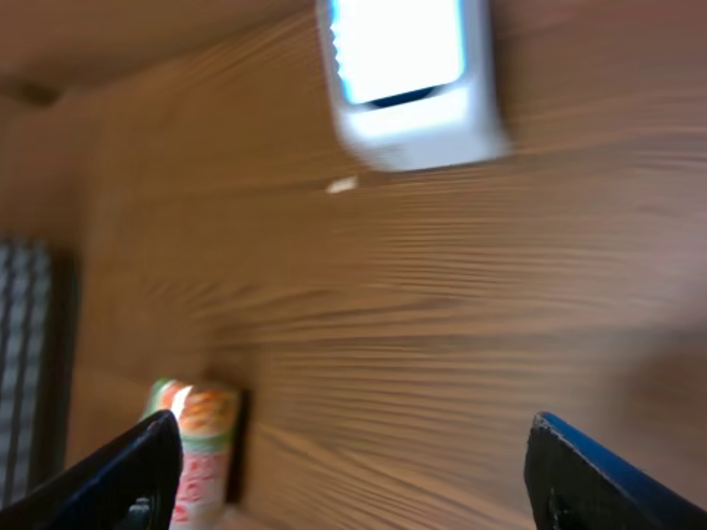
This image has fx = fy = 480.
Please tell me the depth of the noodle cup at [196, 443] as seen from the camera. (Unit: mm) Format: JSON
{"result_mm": 382}

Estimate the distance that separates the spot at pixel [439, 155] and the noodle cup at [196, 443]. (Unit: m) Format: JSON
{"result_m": 0.291}

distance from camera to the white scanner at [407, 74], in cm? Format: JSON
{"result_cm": 28.2}

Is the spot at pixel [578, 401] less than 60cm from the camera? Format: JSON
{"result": true}

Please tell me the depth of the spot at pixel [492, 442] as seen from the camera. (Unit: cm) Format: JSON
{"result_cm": 29.9}

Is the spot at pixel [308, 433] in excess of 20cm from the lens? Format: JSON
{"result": true}

